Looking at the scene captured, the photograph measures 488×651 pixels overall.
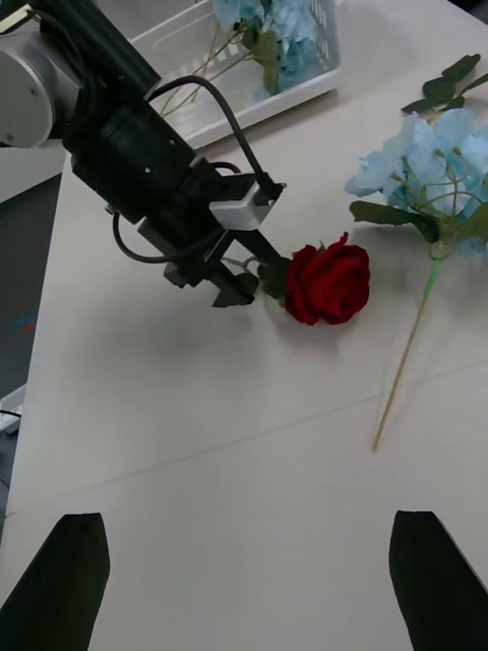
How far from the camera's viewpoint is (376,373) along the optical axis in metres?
0.344

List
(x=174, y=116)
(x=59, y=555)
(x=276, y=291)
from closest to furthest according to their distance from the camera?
1. (x=59, y=555)
2. (x=276, y=291)
3. (x=174, y=116)

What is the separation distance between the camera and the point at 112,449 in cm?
40.6

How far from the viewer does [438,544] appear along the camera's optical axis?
0.088m

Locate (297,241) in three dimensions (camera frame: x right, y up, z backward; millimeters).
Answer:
(67, 98, -461)

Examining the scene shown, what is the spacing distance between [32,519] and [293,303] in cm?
33.8

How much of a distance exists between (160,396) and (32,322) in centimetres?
180.6

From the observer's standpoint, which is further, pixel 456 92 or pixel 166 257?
pixel 456 92

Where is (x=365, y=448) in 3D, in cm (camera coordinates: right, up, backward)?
(10.0, -9.6, -31.5)

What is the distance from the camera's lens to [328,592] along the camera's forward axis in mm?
275

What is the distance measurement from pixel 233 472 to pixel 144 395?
5.36 inches

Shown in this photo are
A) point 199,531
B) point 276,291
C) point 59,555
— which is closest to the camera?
point 59,555

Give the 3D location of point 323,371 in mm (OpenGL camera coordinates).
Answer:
(77, -41, -363)

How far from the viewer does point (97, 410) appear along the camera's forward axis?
1.445 feet

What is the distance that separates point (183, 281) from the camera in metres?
0.366

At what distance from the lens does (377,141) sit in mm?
499

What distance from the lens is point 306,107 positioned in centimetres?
59.9

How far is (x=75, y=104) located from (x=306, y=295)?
0.772 feet

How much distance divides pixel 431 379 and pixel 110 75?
1.120 ft

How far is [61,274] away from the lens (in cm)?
61.0

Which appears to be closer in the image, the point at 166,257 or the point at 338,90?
the point at 166,257

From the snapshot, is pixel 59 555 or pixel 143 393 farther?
pixel 143 393

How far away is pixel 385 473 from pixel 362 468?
1.7cm
